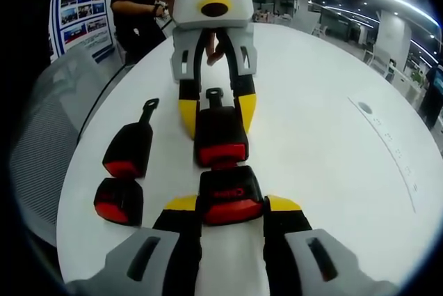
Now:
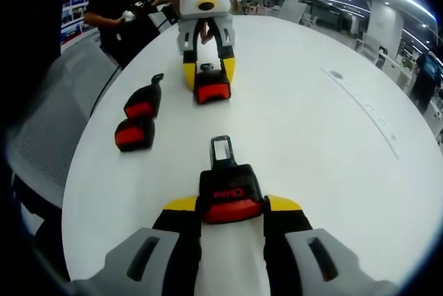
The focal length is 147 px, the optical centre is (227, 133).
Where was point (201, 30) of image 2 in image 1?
[207, 45]
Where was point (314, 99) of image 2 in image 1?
[348, 153]
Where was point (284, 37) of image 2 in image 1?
[302, 53]
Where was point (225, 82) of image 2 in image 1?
[242, 141]
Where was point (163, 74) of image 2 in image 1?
[158, 100]
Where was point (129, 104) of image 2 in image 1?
[109, 157]
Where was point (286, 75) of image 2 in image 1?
[315, 113]
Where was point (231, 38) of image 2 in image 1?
[251, 62]
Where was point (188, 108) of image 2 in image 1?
[187, 169]
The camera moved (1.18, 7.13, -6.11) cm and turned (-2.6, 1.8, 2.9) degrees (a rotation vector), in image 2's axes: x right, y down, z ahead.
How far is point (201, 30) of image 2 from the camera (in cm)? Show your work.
Same point in image 1: (207, 45)
Lens distortion: too large to triangulate
Depth ≈ 23.6 cm
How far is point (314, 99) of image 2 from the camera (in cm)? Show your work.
Same point in image 1: (348, 153)
Lens distortion: too large to triangulate
Depth ≈ 21.6 cm
